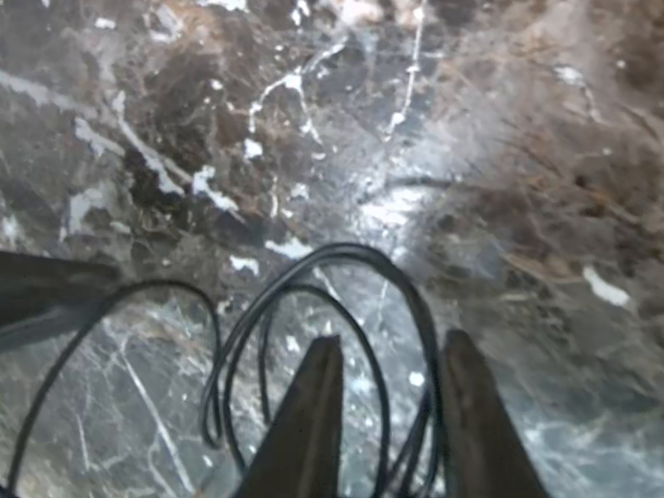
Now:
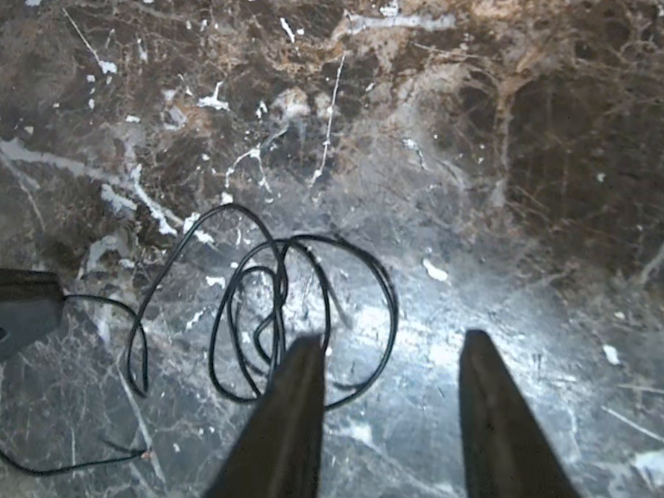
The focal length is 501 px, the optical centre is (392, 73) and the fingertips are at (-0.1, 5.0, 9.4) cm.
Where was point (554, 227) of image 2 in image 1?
out of view
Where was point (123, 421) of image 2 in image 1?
[138, 419]
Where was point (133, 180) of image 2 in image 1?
[116, 113]
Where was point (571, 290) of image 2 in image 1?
out of view
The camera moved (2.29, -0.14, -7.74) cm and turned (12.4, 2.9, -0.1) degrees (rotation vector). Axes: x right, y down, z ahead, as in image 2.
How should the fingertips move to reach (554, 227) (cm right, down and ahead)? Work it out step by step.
In image 1: out of view, so can't triangulate
Depth ≈ 15.7 cm
Right of the camera ≈ 5.1 cm
Down from the camera ≈ 4.5 cm
From the fingertips = (right, down, depth) − fingertips = (5.1, 4.5, 15.7) − (-0.1, 5.0, 9.4) = (5.2, -0.5, 6.3) cm
Would closing now pinch that exact spot? no
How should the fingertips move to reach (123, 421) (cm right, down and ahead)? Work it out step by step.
In image 1: (138, 419)
Lens distortion: small
With the camera's turn undone = (138, 419) rotated by (-12.4, -2.9, 0.1) degrees = (46, 626)
Parallax in y = 626 − 421 = 205 px
Pixels from centre = 626 − 73 = 553 px
Depth = (focal length × move down − pixels from centre × move ahead) / parallax = (501 × (-0.14) − 553 × (-7.74)) / 205 = (-70.14 − (-4280.22)) / 205 = 4210.08 / 205 = 20.5 cm
Right of the camera ≈ -11.0 cm
Down from the camera ≈ 13.4 cm
From the fingertips = (right, down, depth) − fingertips = (-11.0, 13.4, 20.5) − (-0.1, 5.0, 9.4) = (-10.9, 8.4, 11.1) cm
Would closing now pinch that exact spot? no
